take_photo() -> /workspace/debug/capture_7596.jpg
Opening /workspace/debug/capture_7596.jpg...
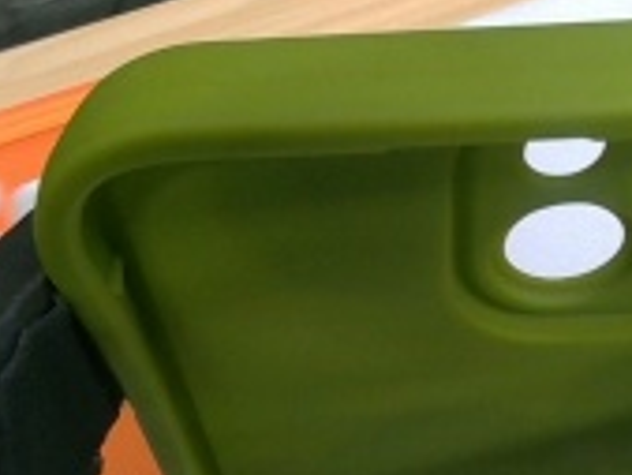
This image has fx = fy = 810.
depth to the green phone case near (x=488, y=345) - 9 centimetres
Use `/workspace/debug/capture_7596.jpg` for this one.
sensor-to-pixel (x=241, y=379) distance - 9 centimetres
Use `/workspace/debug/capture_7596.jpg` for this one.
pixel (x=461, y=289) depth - 8 centimetres
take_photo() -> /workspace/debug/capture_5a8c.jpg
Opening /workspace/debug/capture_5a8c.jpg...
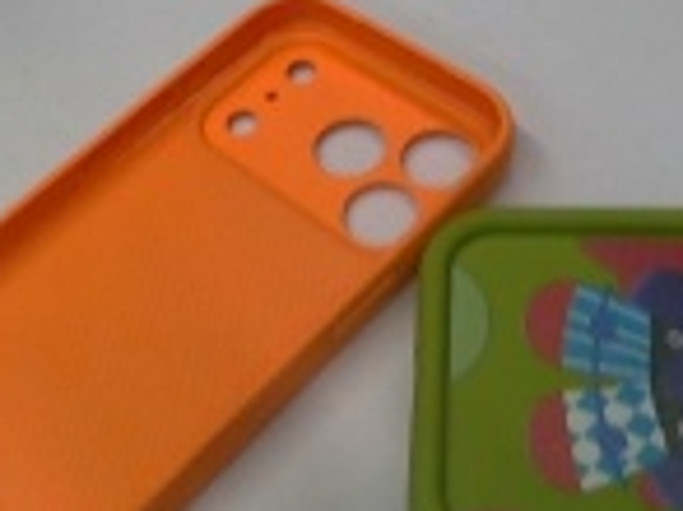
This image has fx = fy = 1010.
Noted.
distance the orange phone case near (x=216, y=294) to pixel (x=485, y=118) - 7 centimetres
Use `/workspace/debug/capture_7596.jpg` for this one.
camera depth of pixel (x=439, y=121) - 6 centimetres
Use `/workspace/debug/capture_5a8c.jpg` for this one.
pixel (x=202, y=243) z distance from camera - 22 centimetres
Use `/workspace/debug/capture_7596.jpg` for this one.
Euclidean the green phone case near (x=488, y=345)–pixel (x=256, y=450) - 3 centimetres
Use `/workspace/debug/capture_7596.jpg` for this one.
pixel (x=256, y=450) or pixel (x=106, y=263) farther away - pixel (x=256, y=450)
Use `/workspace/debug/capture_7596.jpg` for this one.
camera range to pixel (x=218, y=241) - 8 centimetres
